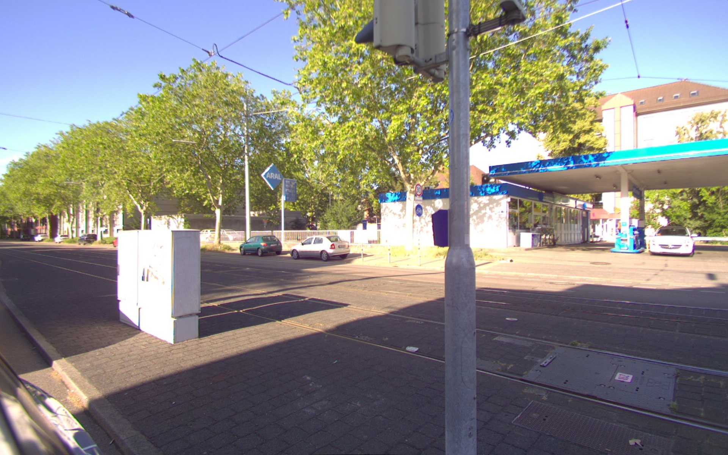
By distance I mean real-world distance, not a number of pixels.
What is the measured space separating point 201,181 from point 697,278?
36.4 m

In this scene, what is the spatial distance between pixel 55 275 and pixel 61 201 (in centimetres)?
5995

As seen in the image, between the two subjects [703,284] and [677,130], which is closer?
[703,284]

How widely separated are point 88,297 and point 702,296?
13.3 metres

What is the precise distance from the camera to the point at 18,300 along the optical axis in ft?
27.3

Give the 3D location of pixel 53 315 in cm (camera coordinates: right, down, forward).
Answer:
(-523, 149, 649)

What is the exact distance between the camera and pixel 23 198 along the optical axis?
5831 cm

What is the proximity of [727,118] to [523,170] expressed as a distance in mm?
36904

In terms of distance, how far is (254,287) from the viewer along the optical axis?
939 centimetres

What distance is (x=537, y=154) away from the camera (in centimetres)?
5240

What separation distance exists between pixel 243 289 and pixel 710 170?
1028 inches

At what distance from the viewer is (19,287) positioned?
10.4 m

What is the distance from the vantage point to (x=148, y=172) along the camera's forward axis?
3461cm

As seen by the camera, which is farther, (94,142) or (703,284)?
(94,142)

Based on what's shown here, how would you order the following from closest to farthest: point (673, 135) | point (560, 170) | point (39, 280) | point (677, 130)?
point (39, 280)
point (560, 170)
point (677, 130)
point (673, 135)

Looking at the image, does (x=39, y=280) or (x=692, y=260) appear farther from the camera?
(x=692, y=260)

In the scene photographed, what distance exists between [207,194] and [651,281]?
36009 millimetres

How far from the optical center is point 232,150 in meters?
32.4

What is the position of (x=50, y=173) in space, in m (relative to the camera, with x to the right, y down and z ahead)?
(-47.86, -7.98, 58.88)

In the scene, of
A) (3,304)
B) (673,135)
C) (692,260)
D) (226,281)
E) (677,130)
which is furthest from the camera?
(673,135)

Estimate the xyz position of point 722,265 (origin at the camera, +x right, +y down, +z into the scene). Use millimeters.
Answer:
(14097, 1465, 14648)

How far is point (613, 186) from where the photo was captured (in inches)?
1131

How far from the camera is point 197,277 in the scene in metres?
4.85
